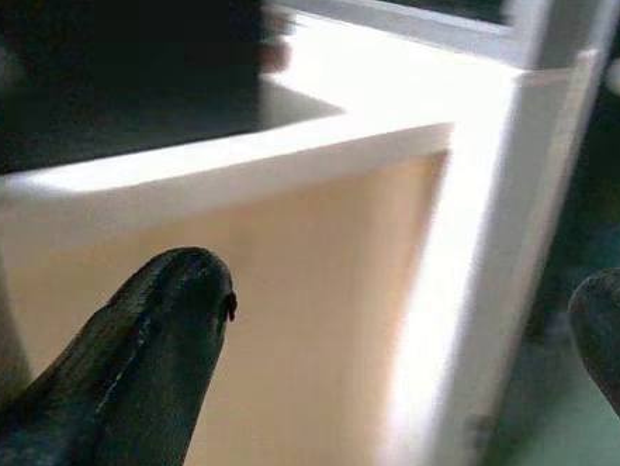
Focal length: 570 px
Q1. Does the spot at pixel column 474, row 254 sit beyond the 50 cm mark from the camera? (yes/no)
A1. yes

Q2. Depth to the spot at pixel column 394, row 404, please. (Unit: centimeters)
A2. 79.8 cm

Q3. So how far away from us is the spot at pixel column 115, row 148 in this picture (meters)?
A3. 0.433 m

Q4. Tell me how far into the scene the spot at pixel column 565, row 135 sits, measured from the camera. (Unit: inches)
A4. 24.4 in

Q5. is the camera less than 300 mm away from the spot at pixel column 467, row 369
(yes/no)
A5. no

